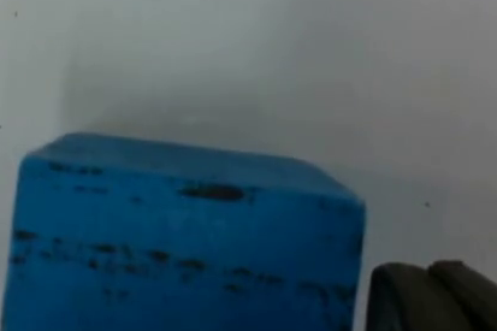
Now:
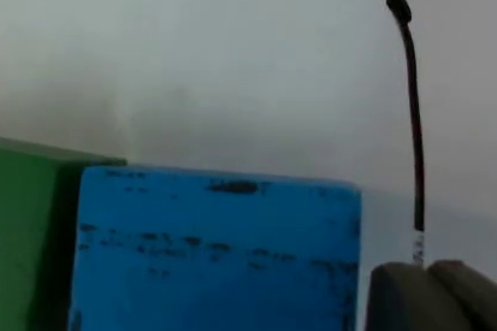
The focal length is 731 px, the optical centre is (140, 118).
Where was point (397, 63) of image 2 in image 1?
out of view
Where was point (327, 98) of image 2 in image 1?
out of view
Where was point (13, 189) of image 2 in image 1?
out of view
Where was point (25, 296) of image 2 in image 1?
out of view
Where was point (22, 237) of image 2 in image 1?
out of view
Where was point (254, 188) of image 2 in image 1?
moved
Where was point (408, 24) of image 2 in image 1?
out of view
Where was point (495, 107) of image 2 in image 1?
out of view
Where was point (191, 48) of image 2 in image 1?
out of view
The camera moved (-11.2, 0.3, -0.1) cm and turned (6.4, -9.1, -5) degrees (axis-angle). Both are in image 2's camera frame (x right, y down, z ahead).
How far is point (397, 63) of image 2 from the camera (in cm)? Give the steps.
Same point in image 1: out of view, so can't triangulate
Estimated depth ≈ 17.4 cm
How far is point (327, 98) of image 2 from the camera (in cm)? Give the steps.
Same point in image 1: out of view, so can't triangulate
Estimated depth ≈ 17.7 cm
